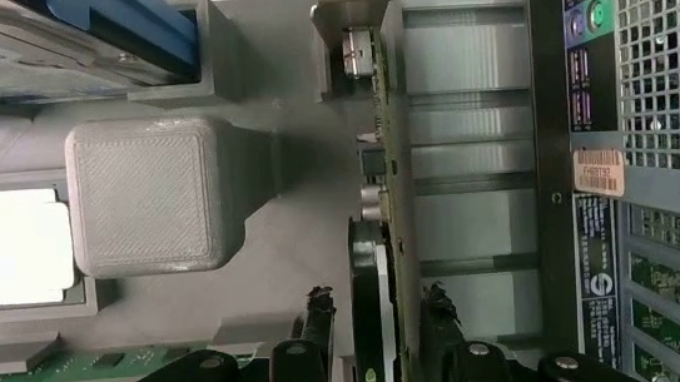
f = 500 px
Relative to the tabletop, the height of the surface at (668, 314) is two centimetres.
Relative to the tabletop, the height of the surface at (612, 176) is five centimetres.
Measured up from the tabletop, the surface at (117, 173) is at fourteen centimetres.
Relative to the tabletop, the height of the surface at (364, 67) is eight centimetres.
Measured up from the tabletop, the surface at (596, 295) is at two centimetres.
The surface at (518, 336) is zero centimetres above the tabletop.
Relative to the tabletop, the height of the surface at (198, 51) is four centimetres.
